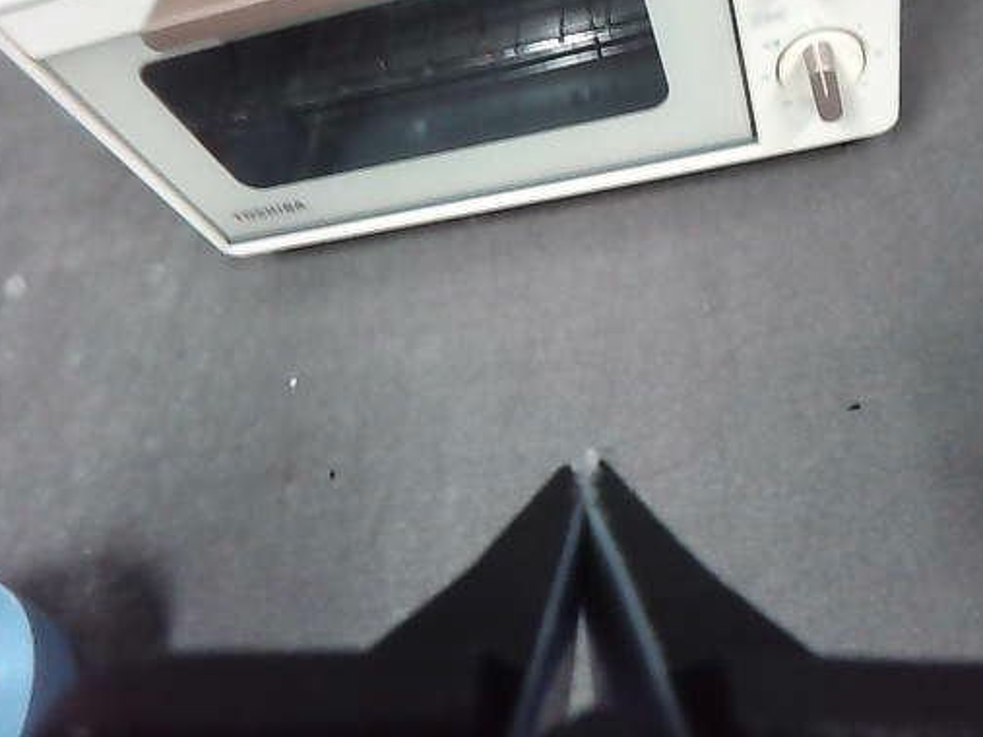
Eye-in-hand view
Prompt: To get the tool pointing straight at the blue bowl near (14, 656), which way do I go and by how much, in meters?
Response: left by 0.267; down by 0.223

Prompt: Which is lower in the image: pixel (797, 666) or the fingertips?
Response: pixel (797, 666)

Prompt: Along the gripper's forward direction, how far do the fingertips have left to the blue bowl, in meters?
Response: 0.207

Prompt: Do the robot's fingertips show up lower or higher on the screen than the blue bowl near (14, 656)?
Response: higher

